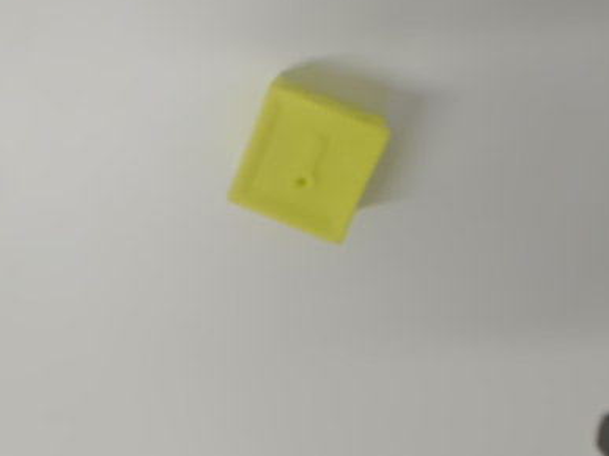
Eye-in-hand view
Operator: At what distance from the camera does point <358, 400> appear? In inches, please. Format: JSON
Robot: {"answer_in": 16.5}
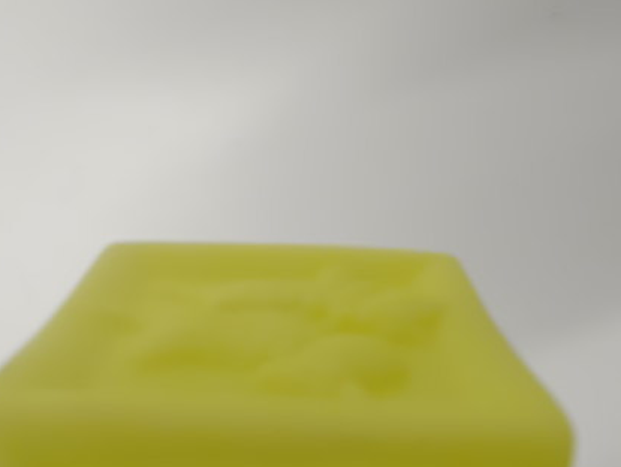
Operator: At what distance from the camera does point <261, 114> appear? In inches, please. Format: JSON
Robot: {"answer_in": 11.9}
